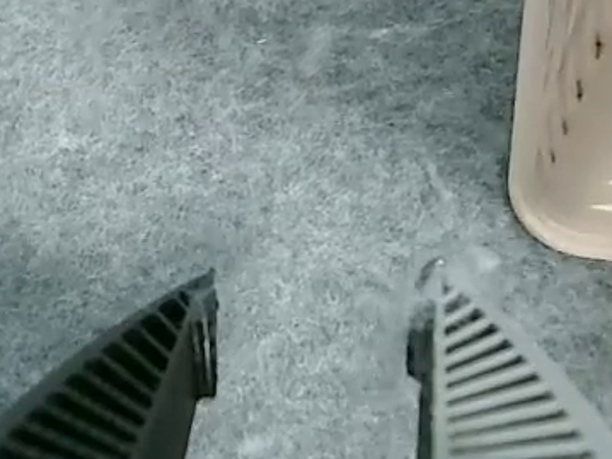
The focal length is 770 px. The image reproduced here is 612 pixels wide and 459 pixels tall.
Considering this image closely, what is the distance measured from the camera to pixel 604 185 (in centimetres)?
16.2

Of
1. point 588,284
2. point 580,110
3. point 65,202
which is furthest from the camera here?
point 65,202

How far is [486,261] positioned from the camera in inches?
7.87

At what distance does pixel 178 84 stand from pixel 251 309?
0.072m

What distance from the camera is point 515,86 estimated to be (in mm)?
213

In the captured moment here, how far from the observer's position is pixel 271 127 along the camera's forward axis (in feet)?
0.714

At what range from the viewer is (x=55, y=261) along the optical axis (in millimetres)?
213

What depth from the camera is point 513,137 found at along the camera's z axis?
20.6 centimetres

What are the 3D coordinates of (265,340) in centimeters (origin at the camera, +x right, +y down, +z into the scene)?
(-1.1, 2.8, 20.0)

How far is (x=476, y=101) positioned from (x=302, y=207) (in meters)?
0.056

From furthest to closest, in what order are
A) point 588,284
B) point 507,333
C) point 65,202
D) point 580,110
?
1. point 65,202
2. point 588,284
3. point 580,110
4. point 507,333

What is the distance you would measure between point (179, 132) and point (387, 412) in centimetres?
9.6

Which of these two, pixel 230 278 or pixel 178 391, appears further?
pixel 230 278

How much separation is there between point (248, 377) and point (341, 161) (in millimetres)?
63

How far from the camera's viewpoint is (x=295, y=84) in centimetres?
22.1

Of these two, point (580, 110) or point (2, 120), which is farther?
point (2, 120)

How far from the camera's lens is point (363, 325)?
7.81 inches

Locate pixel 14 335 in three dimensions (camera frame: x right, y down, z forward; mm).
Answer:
(-80, 29, 208)

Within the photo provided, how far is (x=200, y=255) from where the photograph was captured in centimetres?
20.9

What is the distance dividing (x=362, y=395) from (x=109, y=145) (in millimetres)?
100

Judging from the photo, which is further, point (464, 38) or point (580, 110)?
point (464, 38)

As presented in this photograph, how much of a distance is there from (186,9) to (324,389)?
4.79 inches

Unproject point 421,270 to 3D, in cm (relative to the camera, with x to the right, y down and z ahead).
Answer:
(3.0, 1.0, 20.1)
